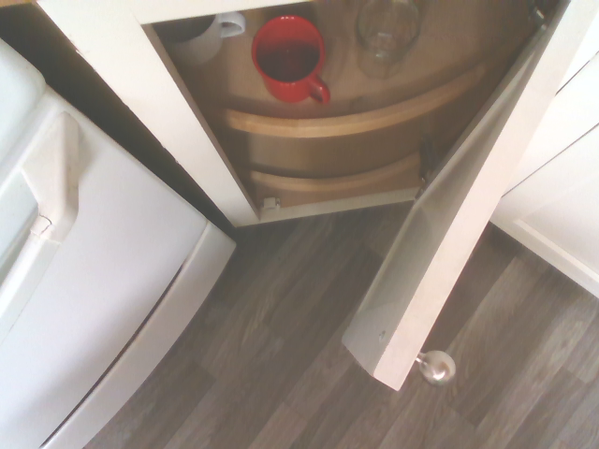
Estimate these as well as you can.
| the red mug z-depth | 74.3 centimeters |
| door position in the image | [449, 235] |
